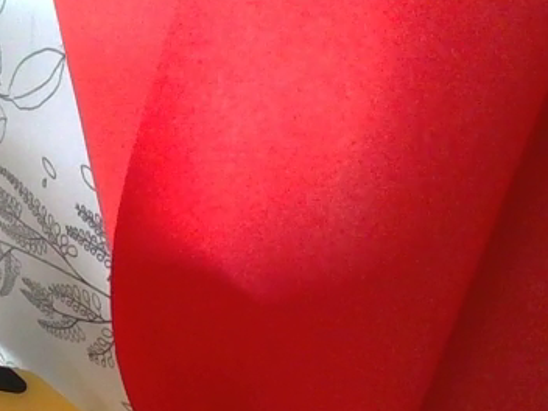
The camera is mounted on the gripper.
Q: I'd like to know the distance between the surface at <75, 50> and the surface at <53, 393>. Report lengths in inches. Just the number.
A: 2.6
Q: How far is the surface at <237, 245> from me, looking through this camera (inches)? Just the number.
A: 2.9
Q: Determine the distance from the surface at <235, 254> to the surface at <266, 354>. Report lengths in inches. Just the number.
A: 0.5
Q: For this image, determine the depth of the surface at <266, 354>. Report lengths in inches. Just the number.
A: 3.0
